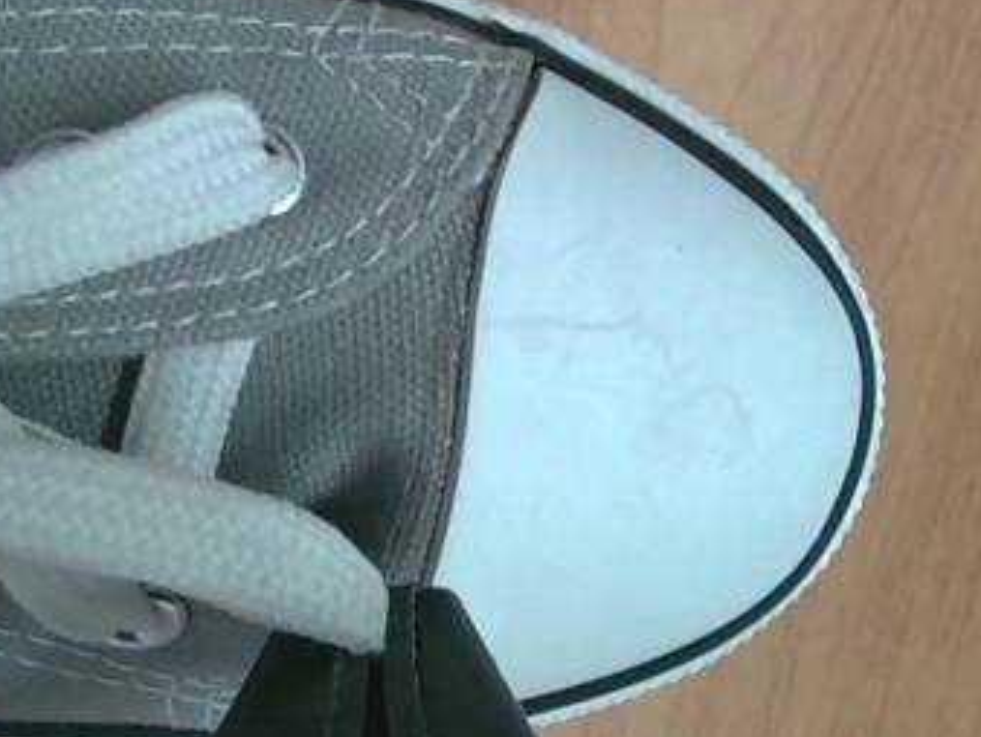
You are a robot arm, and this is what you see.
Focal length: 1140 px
Estimate the vertical offset, in the tool frame, from the end-effector axis to the white toe cap at pixel (671, 387). Measure in centimetres.
Answer:
up 1.3cm
Side of the white toe cap at pixel (671, 387) with respect to the end effector: left or right?
Answer:
right
How far forward of the tool tip is the white toe cap at pixel (671, 387), along the tool axis? Measure in centimetres.
Answer:
2.2cm
